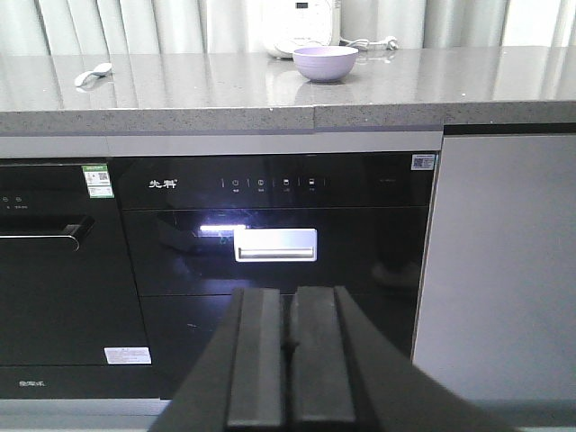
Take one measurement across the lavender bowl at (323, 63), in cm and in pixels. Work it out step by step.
Actual size ~ 11.6 cm
Edge pixels: (295, 63), (354, 63)
Size in pixels = 354 - 295 = 59 px
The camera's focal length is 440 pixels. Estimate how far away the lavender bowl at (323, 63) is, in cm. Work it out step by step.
Depth = focal length * actual size / size in pixels = 440 * 11.6 / 59 = 86.5 cm
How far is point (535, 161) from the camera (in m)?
0.805
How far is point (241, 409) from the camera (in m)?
0.071
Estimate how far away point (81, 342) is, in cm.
100.2
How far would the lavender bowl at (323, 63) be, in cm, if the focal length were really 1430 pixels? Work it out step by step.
Depth = focal length * actual size / size in pixels = 1430 * 11.6 / 59 = 281.2 cm
